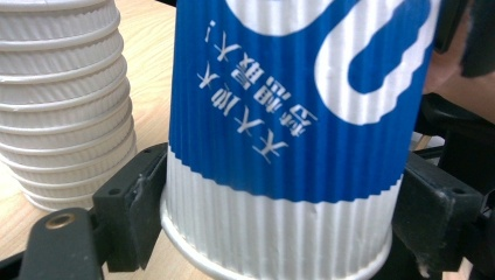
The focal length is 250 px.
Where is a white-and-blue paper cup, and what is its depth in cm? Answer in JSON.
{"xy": [299, 72], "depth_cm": 4.7}
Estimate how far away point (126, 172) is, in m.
0.07
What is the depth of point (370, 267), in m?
0.07
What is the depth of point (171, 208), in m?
0.07
